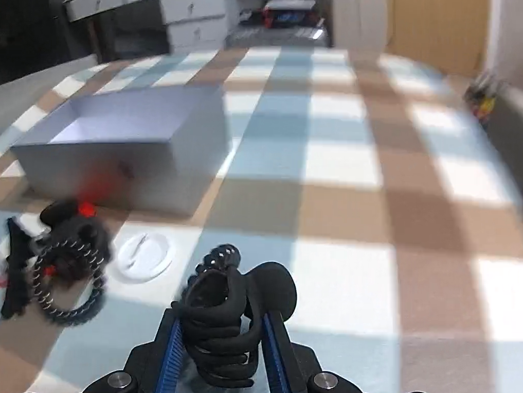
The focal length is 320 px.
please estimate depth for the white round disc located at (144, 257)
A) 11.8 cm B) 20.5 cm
B
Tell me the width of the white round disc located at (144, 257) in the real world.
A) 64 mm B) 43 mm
B
